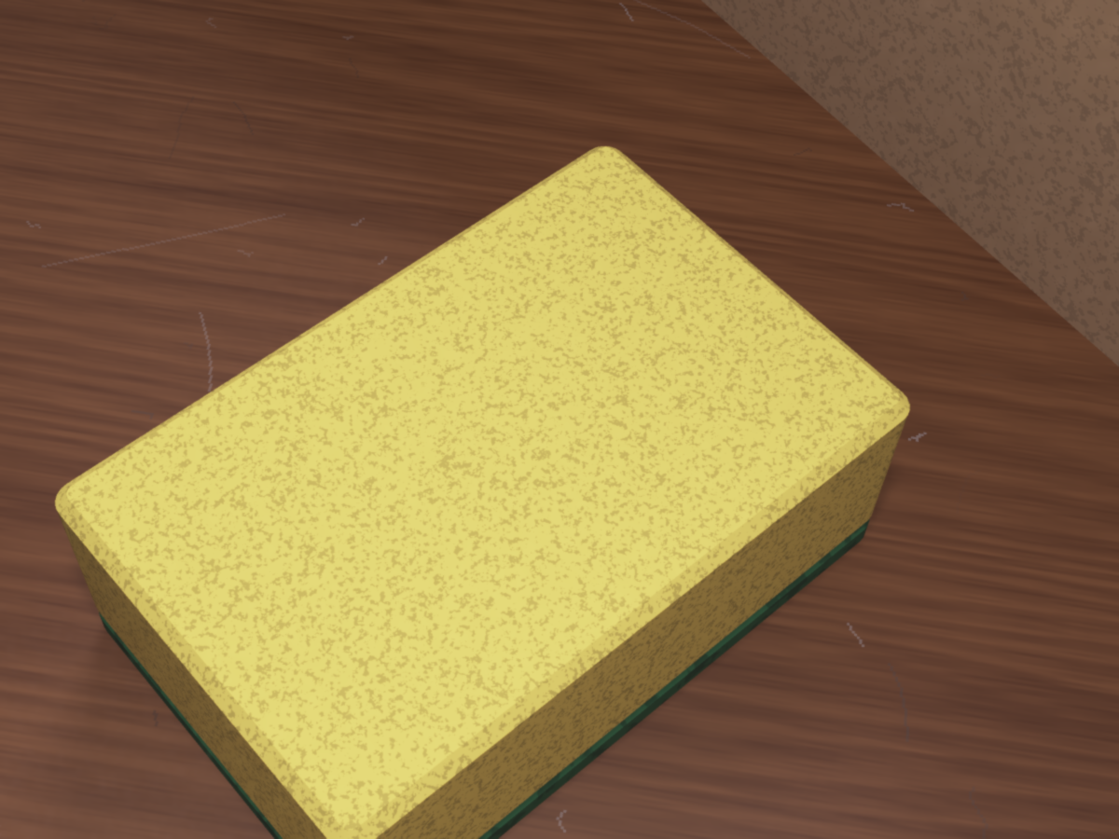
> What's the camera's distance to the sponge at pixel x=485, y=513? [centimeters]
24.7
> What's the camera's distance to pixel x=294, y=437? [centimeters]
25.3
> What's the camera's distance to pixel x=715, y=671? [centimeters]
27.9
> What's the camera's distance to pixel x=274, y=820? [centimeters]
25.0
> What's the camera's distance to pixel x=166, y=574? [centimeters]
24.0
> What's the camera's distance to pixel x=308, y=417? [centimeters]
25.6
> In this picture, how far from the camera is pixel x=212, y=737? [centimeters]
25.2
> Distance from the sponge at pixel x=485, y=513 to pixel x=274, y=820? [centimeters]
5.4
